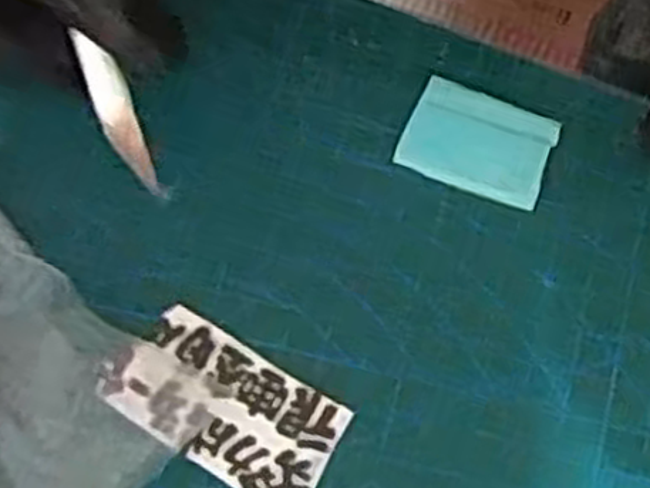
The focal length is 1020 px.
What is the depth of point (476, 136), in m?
0.259
